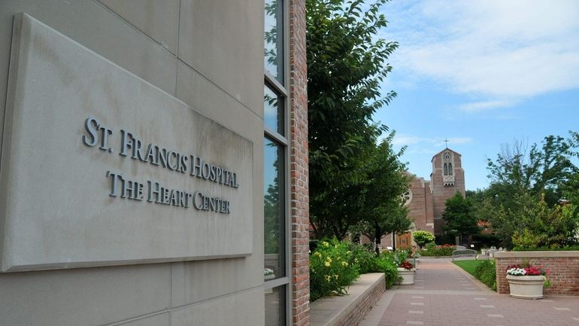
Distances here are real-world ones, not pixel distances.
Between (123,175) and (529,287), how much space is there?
576 inches

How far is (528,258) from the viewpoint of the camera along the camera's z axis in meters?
15.0

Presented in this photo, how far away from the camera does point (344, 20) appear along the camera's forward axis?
9.08 m

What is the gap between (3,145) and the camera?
1719 mm

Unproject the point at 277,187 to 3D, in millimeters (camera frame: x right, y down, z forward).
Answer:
(-140, 272, 5223)

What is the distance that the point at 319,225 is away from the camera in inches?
738

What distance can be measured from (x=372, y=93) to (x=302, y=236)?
4.67 m

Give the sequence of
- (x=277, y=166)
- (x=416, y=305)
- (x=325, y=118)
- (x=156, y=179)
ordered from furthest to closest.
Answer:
(x=416, y=305)
(x=325, y=118)
(x=277, y=166)
(x=156, y=179)

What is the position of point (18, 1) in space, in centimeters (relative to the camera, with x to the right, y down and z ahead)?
(-109, -65, 185)

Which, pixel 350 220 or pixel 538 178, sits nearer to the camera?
pixel 350 220

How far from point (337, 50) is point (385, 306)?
7.32m

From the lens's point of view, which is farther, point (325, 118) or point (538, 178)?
point (538, 178)

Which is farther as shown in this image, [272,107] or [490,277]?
[490,277]

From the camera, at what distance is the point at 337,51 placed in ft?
29.2

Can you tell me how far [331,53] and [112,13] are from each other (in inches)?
268

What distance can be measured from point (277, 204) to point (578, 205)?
83.3ft

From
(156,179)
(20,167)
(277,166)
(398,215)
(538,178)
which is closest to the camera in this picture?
(20,167)

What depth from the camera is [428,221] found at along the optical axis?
77.7 metres

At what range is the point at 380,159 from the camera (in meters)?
21.8

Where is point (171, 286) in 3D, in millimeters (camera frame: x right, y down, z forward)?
(-698, 732, 2740)

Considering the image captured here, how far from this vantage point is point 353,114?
30.1 feet

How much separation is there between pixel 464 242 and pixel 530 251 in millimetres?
65979

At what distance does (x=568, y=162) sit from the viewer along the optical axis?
4544 cm
